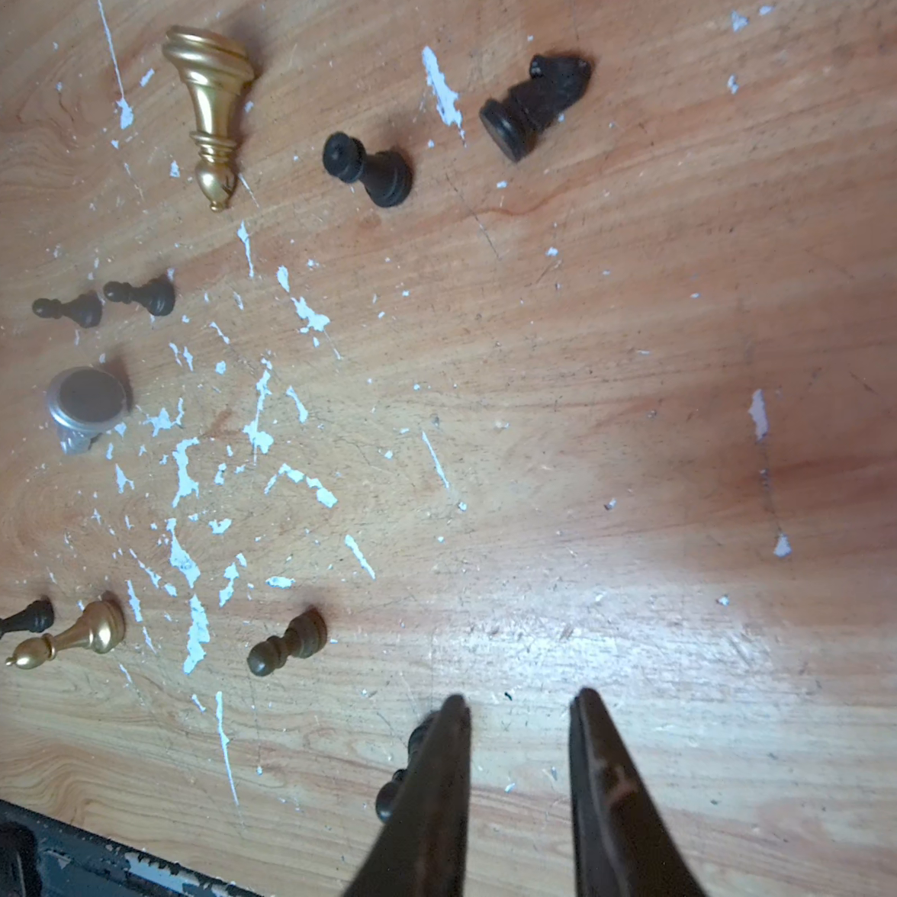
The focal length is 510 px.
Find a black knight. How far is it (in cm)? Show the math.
Location: (535, 102)
Edge pixels: (493, 140), (583, 56)
Size in pixels = √((583 − 493)² + (140 − 56)²) = 123 px
True size ≈ 3.3 cm
Distance from the camera = focal length × true size ÷ size in pixels = 510 × 3.3 ÷ 123 = 13.7 cm
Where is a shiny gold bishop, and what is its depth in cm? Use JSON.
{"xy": [211, 109], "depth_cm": 19.6}
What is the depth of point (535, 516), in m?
0.168
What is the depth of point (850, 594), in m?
0.133
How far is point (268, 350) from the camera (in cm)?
21.2
